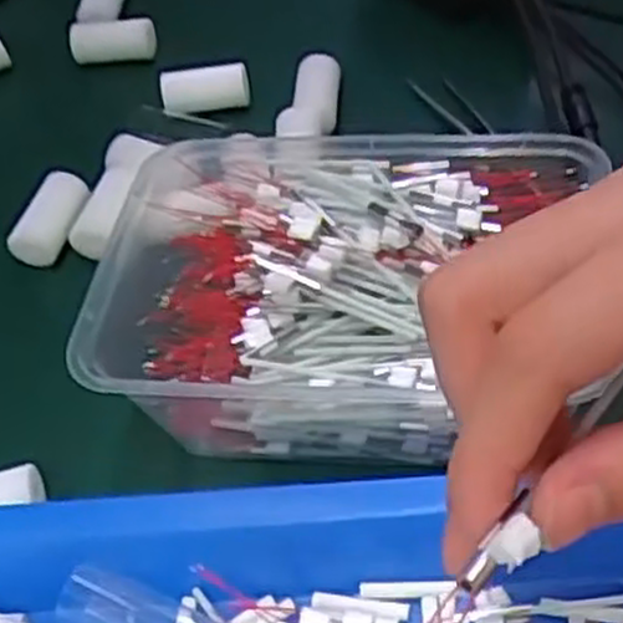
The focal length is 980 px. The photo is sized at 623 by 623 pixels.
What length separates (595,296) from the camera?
16.8cm

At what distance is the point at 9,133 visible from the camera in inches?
20.18

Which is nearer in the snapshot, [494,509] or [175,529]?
[494,509]

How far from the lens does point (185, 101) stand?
47.8cm

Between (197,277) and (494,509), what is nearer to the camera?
(494,509)

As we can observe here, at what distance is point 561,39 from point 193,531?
0.28 meters

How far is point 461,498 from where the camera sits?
0.18 m

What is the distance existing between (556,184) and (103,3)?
0.29 m

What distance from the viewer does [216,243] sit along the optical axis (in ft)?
1.15

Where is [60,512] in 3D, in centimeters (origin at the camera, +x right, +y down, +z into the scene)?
(-7.7, 6.2, 30.8)

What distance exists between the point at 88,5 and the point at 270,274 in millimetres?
268

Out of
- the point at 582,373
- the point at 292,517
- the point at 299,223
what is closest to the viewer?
the point at 582,373

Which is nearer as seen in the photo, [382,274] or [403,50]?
[382,274]

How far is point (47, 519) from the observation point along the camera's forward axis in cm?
30.7

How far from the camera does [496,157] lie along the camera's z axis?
0.35 m

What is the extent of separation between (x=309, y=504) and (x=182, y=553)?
4.3 cm

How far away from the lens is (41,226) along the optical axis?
0.42m

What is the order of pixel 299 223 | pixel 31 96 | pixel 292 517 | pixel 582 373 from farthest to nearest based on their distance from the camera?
pixel 31 96, pixel 299 223, pixel 292 517, pixel 582 373

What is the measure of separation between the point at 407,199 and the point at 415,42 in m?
0.25

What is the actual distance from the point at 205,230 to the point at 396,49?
0.841ft

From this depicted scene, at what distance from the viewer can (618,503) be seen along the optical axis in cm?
17.5

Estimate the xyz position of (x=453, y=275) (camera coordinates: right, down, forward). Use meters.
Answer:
(0.027, -0.007, 0.184)

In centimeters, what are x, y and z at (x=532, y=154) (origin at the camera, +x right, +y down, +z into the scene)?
(7.9, -5.6, 34.4)
